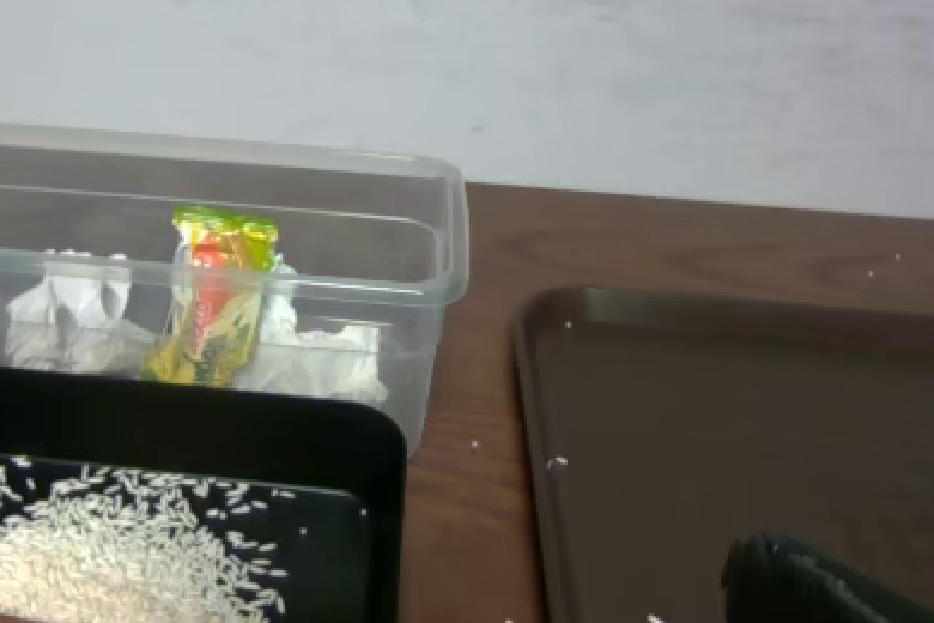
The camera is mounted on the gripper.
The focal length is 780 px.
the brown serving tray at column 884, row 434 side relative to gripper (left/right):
Right.
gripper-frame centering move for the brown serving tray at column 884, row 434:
Right 259 mm and down 152 mm.
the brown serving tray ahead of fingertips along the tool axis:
239 mm.
